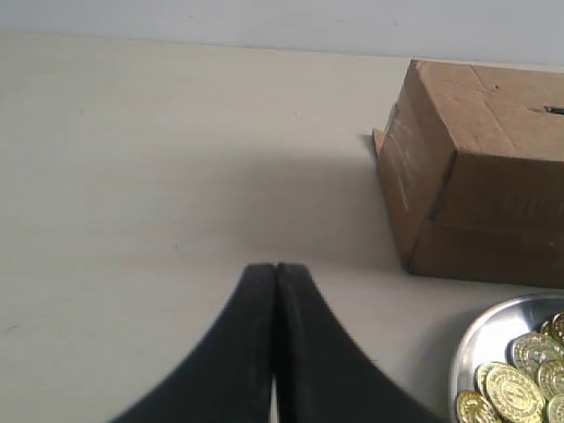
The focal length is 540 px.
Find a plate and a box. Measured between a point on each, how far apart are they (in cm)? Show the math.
Plate: pixel (474, 341), depth ≈ 31.9 cm
Box: pixel (517, 185), depth ≈ 32.6 cm
Difference across the image ≈ 9.6 cm
Depth difference = 32.6 − 31.9 = 0.7 cm
Total distance = √(difference across the image² + depth difference²) = √(9.6² + 0.7²) = 9.6 cm
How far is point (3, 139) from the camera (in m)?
0.459
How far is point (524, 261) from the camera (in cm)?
36.4
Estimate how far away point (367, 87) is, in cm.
61.6
